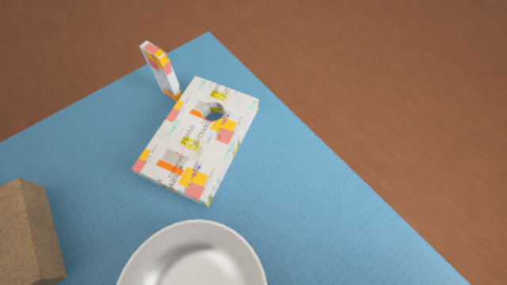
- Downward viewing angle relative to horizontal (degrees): 64°
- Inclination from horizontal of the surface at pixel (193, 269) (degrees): 1°
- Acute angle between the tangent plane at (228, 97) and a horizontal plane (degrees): 0°
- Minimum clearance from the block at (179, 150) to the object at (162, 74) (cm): 1.1 cm
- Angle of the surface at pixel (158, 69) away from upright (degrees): 0°
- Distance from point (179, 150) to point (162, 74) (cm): 12.2 cm
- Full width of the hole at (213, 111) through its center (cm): 3.7 cm
